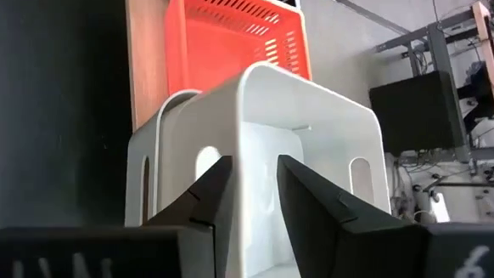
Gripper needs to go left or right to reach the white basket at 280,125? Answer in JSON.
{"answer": "right"}
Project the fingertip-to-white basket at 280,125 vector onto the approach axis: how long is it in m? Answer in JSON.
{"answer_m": 0.123}
